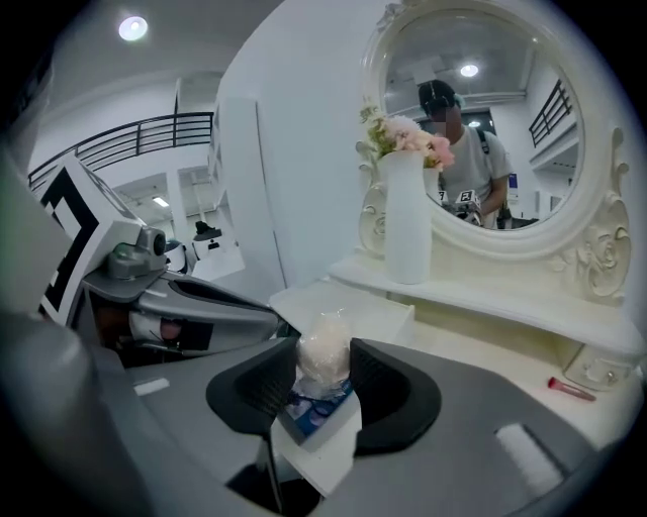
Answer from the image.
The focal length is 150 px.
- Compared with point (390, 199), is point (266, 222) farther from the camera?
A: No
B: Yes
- B
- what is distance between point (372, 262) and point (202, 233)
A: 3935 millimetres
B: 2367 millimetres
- B
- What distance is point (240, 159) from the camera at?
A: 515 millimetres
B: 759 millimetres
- B
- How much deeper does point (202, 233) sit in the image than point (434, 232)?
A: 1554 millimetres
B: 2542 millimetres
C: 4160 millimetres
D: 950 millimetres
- A
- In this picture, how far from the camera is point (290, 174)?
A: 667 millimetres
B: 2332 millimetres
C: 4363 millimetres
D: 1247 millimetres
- A
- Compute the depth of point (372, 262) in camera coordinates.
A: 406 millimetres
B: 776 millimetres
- A
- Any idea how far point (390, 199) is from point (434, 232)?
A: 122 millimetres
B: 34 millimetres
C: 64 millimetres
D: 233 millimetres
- A
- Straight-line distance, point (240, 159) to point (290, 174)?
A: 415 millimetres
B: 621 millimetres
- A
